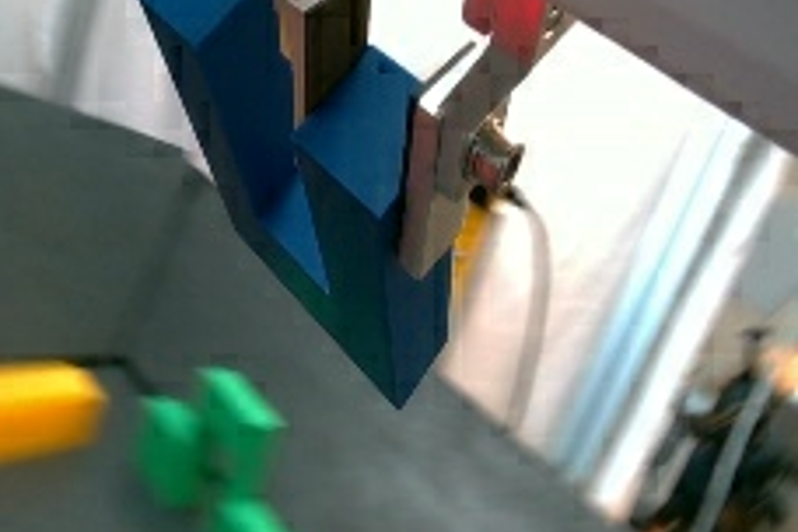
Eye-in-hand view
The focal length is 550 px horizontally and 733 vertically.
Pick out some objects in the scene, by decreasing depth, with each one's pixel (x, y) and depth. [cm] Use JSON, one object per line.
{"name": "green plastic block", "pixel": [169, 449], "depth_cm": 46.4}
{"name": "green plastic block", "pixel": [243, 428], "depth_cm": 42.0}

